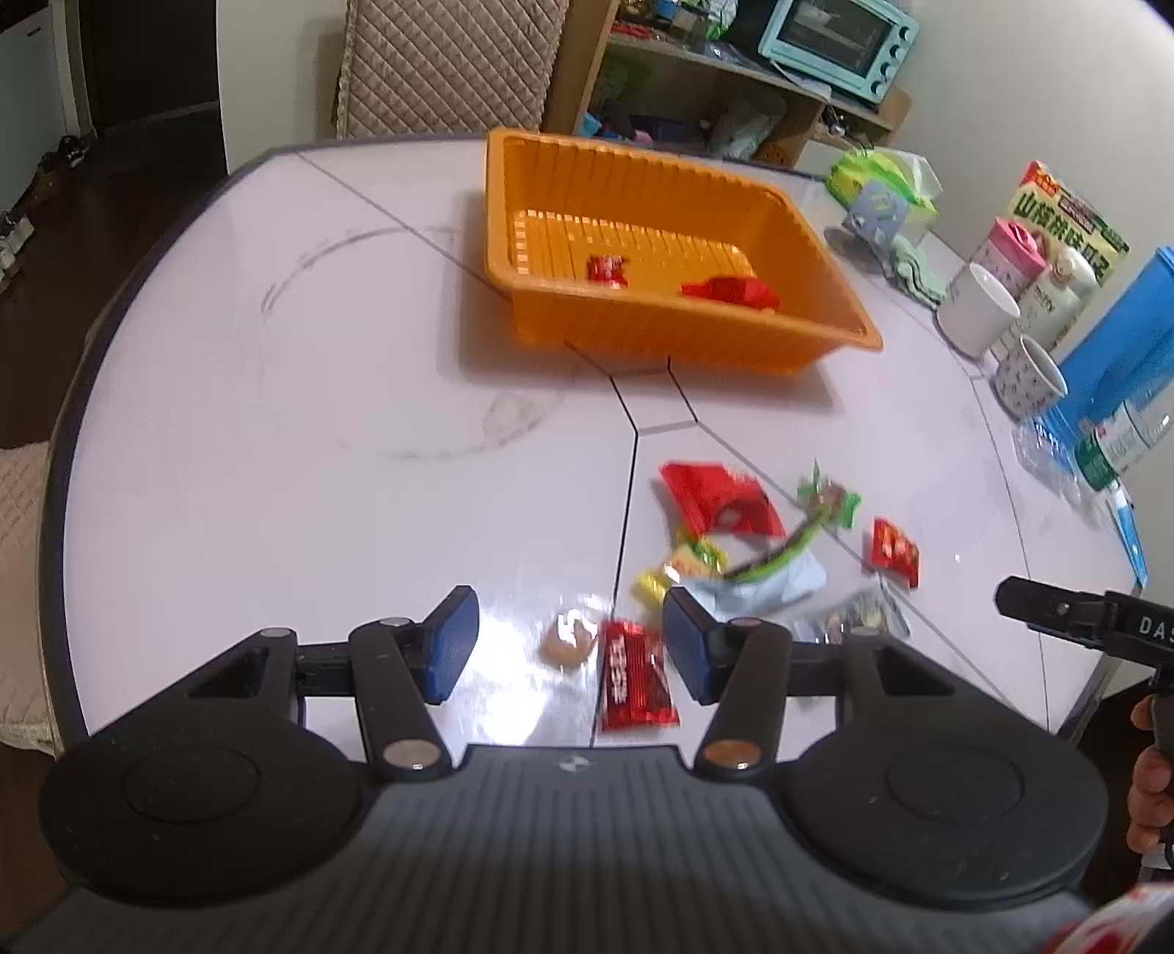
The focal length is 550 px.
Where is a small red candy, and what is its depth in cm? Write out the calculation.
Pixel: (715, 498)
Edges: (722, 466), (722, 530)
Size in the image = 530 - 466 = 64 px
Real size ≈ 3.5 cm
Distance from the camera = focal length · real size / size in the image = 550 · 3.5 / 64 = 30.1 cm
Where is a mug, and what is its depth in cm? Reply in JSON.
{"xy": [980, 310], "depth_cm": 46.4}
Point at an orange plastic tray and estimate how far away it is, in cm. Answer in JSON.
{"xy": [564, 200], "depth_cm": 42.4}
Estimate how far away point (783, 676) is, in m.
0.079
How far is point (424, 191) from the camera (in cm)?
41.8
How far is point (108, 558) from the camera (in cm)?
20.2
